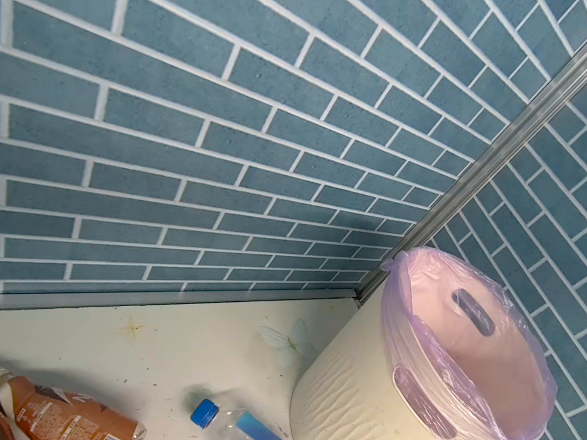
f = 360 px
**What distance is there between the spot at pixel (0, 164) and the spot at pixel (434, 354) in cm? Round it.**
45 centimetres.

**Next, the distance between the spot at pixel (476, 286) and the spot at pixel (424, 67). Give it in cm. Round it.**
30 centimetres.

**How far off is the spot at pixel (306, 365) from whoever took this picture in cm? Round it.**
63 centimetres.

